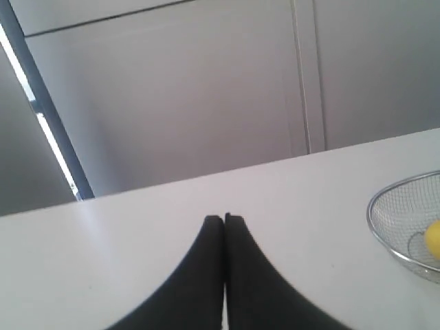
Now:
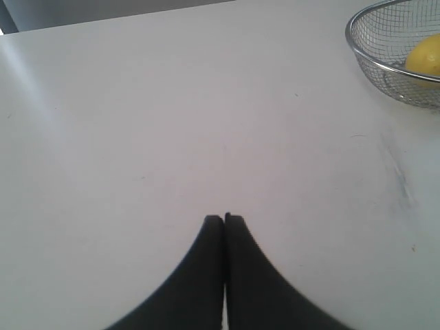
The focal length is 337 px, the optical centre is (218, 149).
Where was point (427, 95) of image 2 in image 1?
out of view
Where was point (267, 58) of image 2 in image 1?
[301, 225]
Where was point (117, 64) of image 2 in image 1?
[174, 233]
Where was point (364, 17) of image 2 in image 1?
[379, 198]
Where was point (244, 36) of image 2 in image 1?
[279, 201]
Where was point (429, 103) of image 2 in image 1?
out of view
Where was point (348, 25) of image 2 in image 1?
[367, 211]
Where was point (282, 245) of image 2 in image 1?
out of view
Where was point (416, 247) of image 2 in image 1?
out of view
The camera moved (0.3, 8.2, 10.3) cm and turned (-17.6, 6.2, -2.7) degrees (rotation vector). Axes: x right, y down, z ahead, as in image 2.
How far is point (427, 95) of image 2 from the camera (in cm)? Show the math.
Same point in image 1: out of view, so can't triangulate
Estimated depth ≈ 32.4 cm
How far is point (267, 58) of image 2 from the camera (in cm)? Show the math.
Same point in image 1: (301, 225)
Lens distortion: small
Without the rotation = (301, 225) rotated by (17.6, -6.2, 2.7) degrees = (260, 122)
Disparity in y = 122 - 58 = 64 px
Pixels from centre = 122 - 149 = -27 px
Depth = (focal length × move down - pixels from centre × move ahead) / disparity = (337 × 8.2 - (-27) × 10.3) / 64 = (2763.4 - (-278.1)) / 64 = 3041.5 / 64 = 47.5 cm
